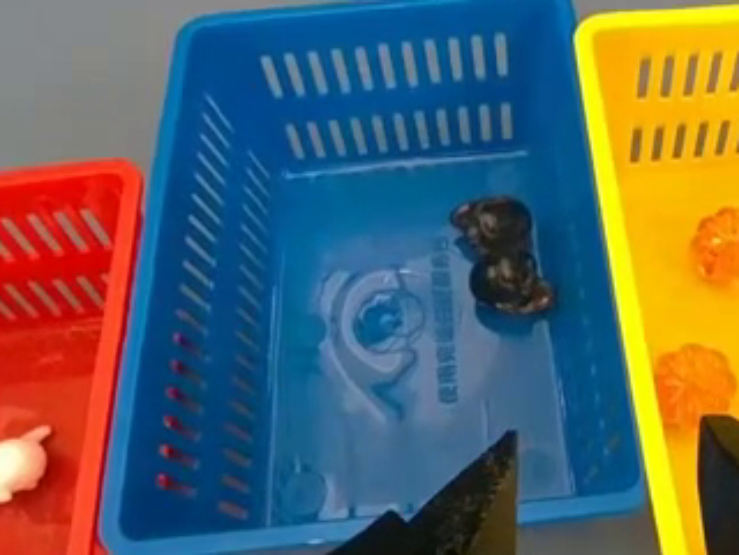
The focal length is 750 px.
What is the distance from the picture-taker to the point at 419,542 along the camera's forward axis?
0.067 meters

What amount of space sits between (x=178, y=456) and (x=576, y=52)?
14.2 centimetres

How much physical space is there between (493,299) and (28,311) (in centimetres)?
14.0

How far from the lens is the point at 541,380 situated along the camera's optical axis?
211 mm

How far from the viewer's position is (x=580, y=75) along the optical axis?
19.2 centimetres

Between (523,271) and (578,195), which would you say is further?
(523,271)

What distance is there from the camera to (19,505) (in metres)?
0.225

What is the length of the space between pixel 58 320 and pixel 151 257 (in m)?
0.077

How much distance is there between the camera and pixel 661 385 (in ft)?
0.625

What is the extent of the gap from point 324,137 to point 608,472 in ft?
0.480

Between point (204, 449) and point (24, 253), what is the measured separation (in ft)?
0.269

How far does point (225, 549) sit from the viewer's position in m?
0.150

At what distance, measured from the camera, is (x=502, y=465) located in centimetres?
8.4

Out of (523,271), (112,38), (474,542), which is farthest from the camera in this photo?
(112,38)

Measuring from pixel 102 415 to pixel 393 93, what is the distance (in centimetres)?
12.8

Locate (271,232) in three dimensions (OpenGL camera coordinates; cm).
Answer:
(-3.0, 1.4, -25.0)

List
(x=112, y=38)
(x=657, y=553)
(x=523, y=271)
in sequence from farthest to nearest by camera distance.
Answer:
(x=112, y=38)
(x=523, y=271)
(x=657, y=553)

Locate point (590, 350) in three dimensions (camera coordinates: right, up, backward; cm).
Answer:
(5.5, -1.8, -18.0)

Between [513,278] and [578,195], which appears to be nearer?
[578,195]

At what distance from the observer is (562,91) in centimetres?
20.5

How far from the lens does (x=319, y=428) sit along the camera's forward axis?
0.219 m

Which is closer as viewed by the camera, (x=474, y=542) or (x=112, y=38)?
(x=474, y=542)

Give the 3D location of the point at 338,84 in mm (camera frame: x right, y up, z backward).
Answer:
(-8, 59, -240)
